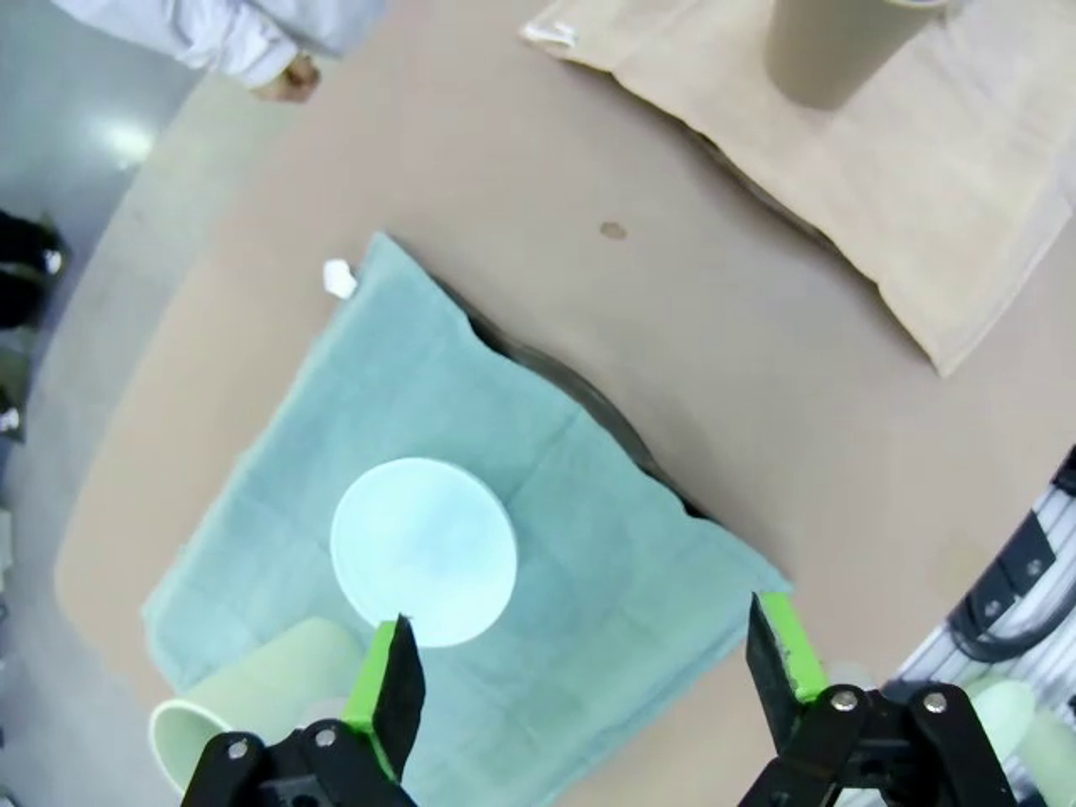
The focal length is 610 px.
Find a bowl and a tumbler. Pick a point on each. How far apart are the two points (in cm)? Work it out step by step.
Bowl: at (421, 552), depth ≈ 35.3 cm
Tumbler: at (254, 705), depth ≈ 28.4 cm
Offset in the image plane ≈ 11.5 cm
Depth offset = 35.3 − 28.4 = 6.9 cm
Total distance = √(offset in the image plane² + depth offset²) = √(11.5² + 6.9²) = 13.4 cm
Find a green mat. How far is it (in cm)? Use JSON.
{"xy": [555, 503], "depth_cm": 37.5}
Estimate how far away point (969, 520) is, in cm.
35.4
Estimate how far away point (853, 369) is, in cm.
35.1
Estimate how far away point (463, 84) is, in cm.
35.3
